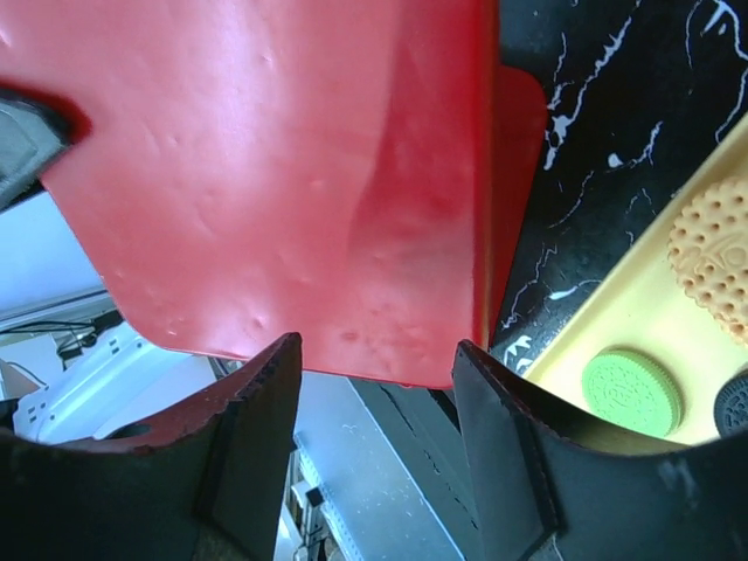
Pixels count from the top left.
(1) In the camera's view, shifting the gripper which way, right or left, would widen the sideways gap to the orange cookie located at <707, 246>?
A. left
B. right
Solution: A
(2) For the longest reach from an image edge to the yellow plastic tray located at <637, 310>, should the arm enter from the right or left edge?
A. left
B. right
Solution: A
